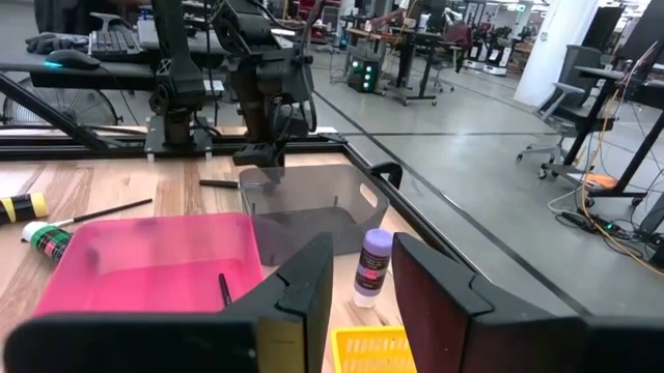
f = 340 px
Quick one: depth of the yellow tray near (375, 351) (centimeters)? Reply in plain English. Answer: Measured from the camera, the yellow tray near (375, 351) is 32.1 centimetres away.
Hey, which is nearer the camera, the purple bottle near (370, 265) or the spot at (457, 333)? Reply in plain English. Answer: Depth-wise, of the purple bottle near (370, 265) and the spot at (457, 333), the nearer is the spot at (457, 333).
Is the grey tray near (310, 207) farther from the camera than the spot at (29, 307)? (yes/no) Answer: Yes
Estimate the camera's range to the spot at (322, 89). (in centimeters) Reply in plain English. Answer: From the viewpoint of this photo, the spot at (322, 89) is 497.7 centimetres away.
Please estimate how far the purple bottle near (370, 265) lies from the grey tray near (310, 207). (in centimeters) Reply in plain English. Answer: Measured in 3D, the distance from the purple bottle near (370, 265) to the grey tray near (310, 207) is 23.1 centimetres.
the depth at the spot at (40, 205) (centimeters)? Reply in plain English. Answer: The scene depth at the spot at (40, 205) is 46.0 centimetres.
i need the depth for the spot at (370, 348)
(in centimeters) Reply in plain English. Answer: Along the camera's viewing axis, the spot at (370, 348) is 31.9 centimetres out.
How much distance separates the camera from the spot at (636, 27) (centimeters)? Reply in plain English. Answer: The range from the camera to the spot at (636, 27) is 254.4 centimetres.
